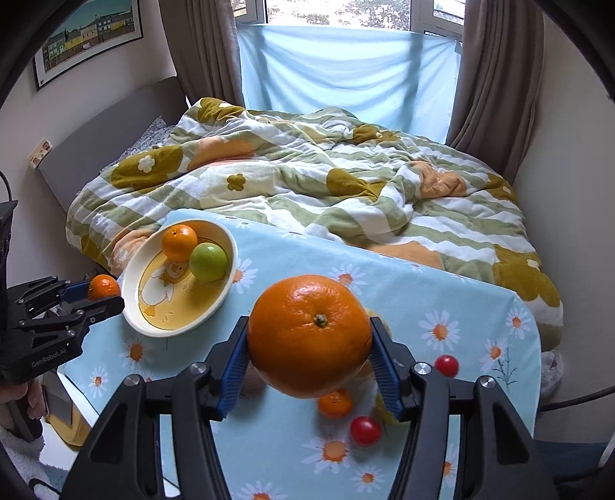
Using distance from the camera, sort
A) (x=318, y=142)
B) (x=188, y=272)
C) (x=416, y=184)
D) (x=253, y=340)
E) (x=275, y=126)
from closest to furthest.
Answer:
(x=253, y=340) → (x=188, y=272) → (x=416, y=184) → (x=275, y=126) → (x=318, y=142)

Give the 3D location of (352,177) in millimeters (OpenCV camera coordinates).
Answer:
(135, -260, 674)

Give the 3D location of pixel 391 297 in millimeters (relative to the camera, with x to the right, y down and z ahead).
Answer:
(110, 45, 294)

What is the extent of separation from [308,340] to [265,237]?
29.3 centimetres

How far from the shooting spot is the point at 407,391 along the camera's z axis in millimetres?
65

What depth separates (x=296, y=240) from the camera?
0.356 metres

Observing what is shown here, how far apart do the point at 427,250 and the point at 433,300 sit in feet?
0.916

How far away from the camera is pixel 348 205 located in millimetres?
561

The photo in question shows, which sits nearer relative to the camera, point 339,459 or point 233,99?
point 339,459

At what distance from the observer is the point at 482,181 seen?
71.4 cm

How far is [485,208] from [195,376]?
90.3 centimetres

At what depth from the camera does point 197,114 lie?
86.8 centimetres

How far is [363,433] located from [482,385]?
17.4cm

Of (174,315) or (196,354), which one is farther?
(174,315)

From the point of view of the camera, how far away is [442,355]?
22.5 cm

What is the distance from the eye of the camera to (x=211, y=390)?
0.067 meters

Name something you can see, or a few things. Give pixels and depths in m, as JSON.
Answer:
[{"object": "rumpled flowered duvet", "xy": [308, 173], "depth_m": 0.705}, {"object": "daisy tablecloth", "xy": [423, 304], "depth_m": 0.284}, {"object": "bowl", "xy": [133, 292], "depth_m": 0.287}]

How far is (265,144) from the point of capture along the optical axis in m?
0.823
